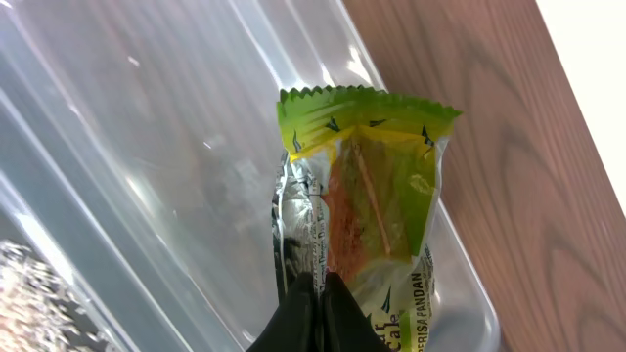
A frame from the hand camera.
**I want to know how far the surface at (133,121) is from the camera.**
About 19.1 cm from the camera.

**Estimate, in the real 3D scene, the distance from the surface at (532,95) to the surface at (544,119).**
I'd say 2.7 cm.

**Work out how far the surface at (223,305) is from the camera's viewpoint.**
Roughly 20.9 cm.

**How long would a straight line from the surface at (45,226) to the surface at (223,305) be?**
It comes to 11.3 cm.

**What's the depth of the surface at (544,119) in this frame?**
It's about 30.5 cm away.

